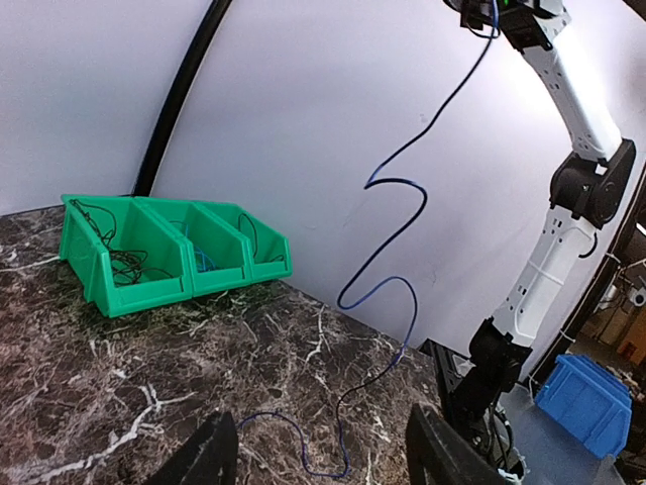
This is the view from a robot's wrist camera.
Which one is deeper in the image, point 386,342 or point 396,333?
point 396,333
So is point 202,265 further from the camera than 42cm, would you say?
yes
Find the real distance, not the image one, between point 386,342 and point 202,265. (Unit: centimetres) A rough figure will do.
34cm
If I drew a straight line from point 560,426 to point 487,268, how long would it be (centimetres)? A rough figure will do.
38cm
Where along the depth axis is point 243,309, counting from the camera (centimetres)? A rough figure will do.
49cm
How far is it from point 243,309 over to point 235,402 (centimetres)? A rough figure will do.
18cm
Which has the larger distance to the camera, point 487,268 or point 235,402?
point 487,268
